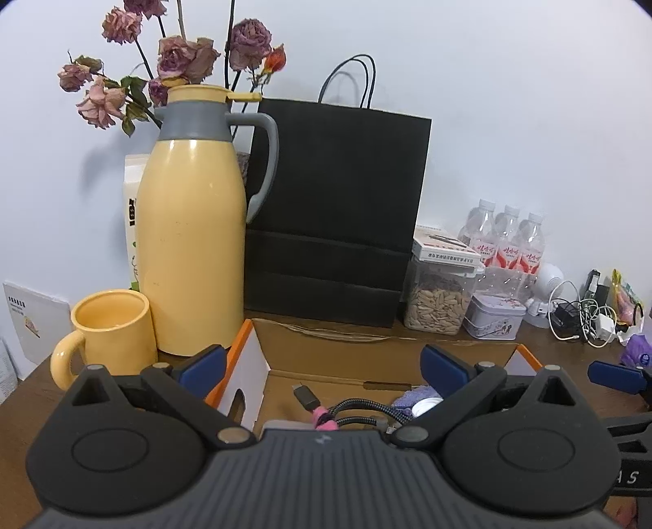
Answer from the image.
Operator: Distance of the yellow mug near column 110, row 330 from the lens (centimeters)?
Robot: 23.6
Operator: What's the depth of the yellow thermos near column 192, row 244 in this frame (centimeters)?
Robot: 29.8
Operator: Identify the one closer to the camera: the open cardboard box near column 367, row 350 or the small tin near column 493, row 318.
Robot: open cardboard box
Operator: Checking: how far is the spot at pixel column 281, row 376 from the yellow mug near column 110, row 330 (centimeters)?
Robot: 19.2
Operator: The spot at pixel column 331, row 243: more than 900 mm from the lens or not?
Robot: No.
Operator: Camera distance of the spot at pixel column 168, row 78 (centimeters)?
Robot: 27.9
